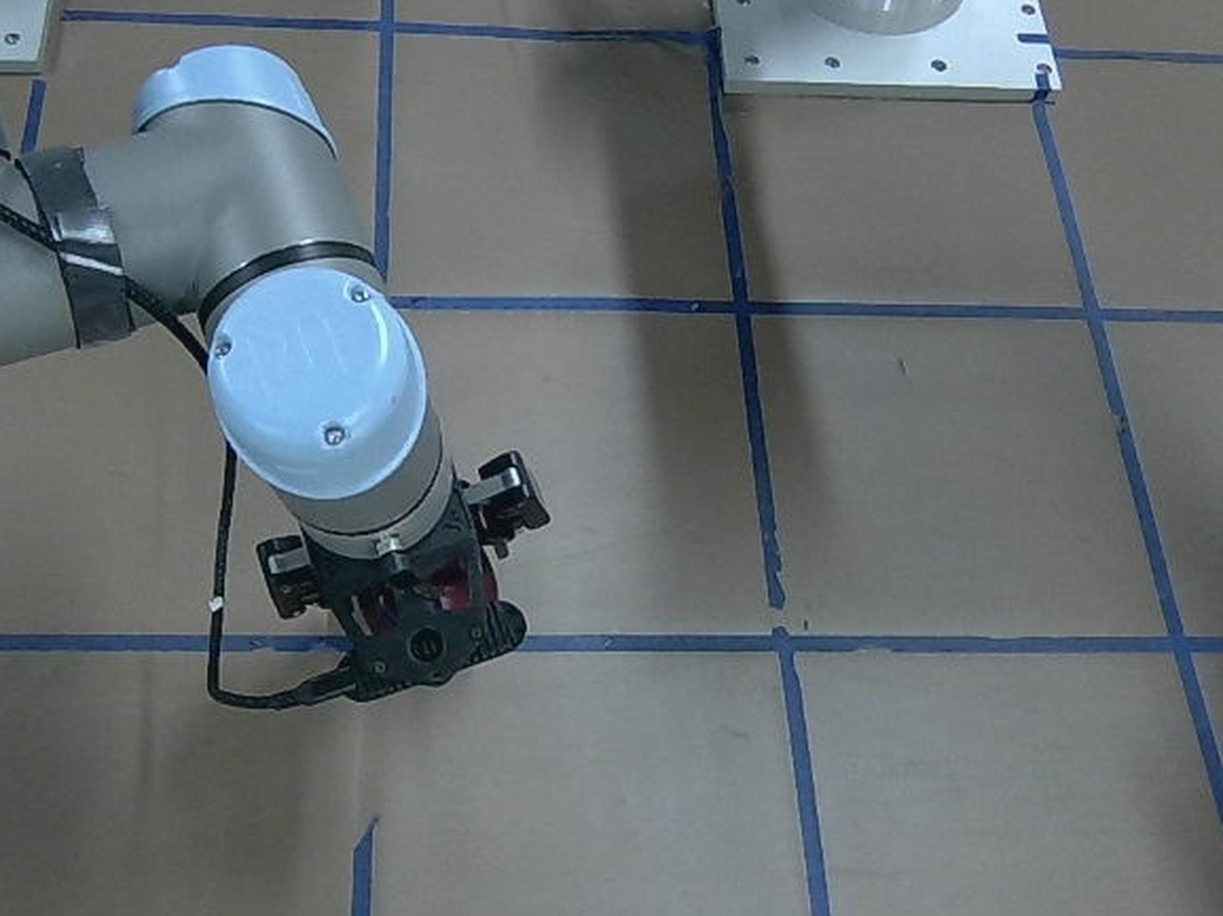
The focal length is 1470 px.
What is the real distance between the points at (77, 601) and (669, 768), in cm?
35.4
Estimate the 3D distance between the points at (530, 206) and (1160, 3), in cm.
54.4
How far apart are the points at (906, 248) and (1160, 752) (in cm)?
36.4
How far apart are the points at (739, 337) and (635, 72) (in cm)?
23.7
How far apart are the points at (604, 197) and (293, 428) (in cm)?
54.7
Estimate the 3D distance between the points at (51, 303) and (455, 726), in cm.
37.2
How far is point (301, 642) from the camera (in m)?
0.85
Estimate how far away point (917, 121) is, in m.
1.08
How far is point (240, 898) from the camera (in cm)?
77.7
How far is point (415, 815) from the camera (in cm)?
80.4
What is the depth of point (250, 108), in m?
0.59
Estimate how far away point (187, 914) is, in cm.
77.1
